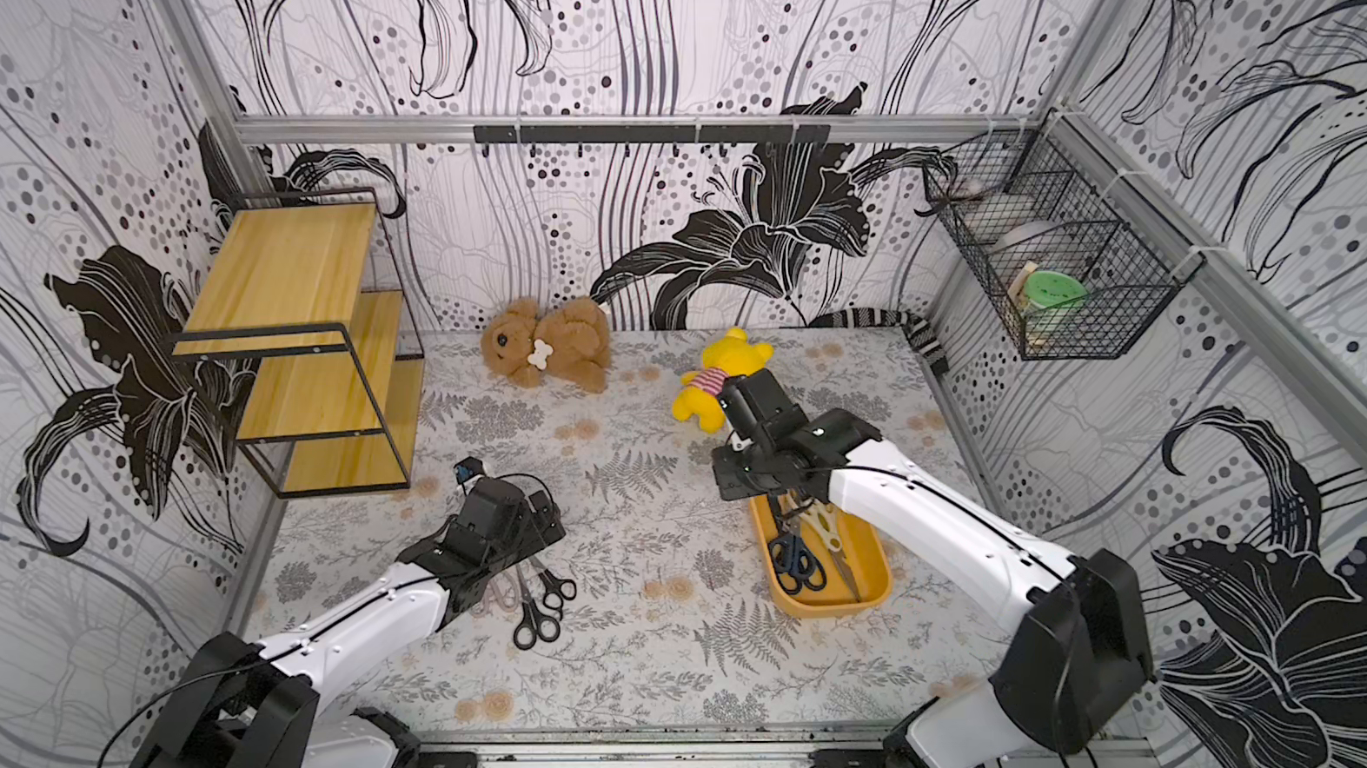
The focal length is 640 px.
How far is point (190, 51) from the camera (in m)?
0.827
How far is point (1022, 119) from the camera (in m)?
0.924
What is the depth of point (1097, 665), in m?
0.455
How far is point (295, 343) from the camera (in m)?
0.750
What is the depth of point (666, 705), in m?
0.813
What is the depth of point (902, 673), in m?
0.835
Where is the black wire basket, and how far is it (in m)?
(1076, 265), 0.828 m
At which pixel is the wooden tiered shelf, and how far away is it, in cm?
(312, 291), 80.8 cm
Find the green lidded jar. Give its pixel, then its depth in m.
(1046, 288), 0.812 m
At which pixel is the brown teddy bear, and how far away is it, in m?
(570, 347), 1.080 m
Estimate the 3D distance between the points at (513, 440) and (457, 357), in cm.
22.6
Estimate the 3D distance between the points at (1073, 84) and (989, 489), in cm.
61.6
